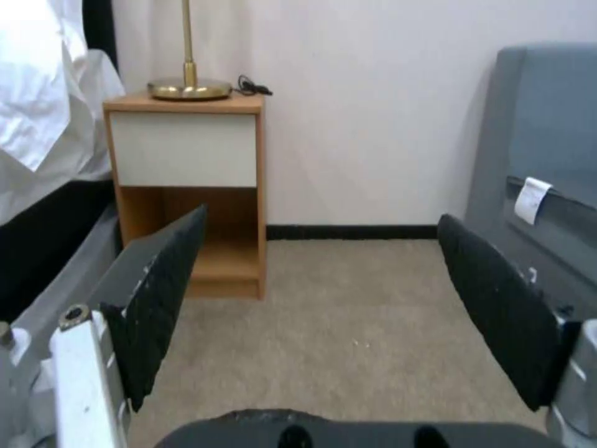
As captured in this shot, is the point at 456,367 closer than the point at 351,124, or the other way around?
the point at 456,367

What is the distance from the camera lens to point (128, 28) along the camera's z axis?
0.994 meters

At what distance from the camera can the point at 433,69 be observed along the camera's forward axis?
1.089 meters

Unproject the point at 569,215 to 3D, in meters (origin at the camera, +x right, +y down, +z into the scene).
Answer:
(0.675, -0.013, 0.748)

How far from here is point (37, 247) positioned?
60.0 centimetres

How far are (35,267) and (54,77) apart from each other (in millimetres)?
292

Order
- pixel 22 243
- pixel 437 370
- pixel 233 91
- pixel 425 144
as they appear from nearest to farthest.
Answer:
pixel 22 243, pixel 437 370, pixel 233 91, pixel 425 144

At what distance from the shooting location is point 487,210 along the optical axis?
1097 mm

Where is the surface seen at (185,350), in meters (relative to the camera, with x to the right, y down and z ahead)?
(-0.289, 0.241, 0.762)

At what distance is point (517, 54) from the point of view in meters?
0.976

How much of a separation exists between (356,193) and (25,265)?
99.0 centimetres

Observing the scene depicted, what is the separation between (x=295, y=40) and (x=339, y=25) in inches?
6.14

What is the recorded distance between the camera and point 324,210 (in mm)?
1213

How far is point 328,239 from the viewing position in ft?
4.092

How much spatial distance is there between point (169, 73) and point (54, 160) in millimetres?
565

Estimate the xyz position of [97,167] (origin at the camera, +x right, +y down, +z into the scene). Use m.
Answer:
(-0.536, -0.110, 0.795)

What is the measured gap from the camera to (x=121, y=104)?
735 millimetres

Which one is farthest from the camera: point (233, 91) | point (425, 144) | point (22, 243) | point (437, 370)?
point (425, 144)

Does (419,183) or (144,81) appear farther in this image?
(419,183)

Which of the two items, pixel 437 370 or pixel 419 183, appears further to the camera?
pixel 419 183

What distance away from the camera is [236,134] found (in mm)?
781

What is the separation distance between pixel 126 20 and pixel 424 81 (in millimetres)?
1039

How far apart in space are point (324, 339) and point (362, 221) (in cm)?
51.9
